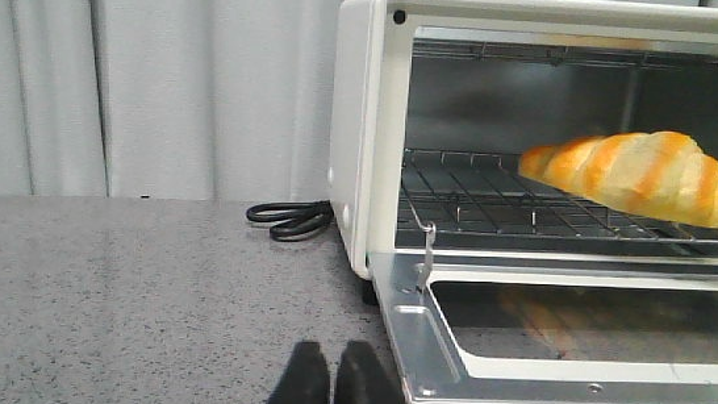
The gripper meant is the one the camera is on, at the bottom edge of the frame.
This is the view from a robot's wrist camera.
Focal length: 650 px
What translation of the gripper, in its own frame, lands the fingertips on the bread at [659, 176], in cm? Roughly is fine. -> right by 20 cm, down by 5 cm, forward by 28 cm
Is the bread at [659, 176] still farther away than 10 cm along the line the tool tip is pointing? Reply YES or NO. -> YES
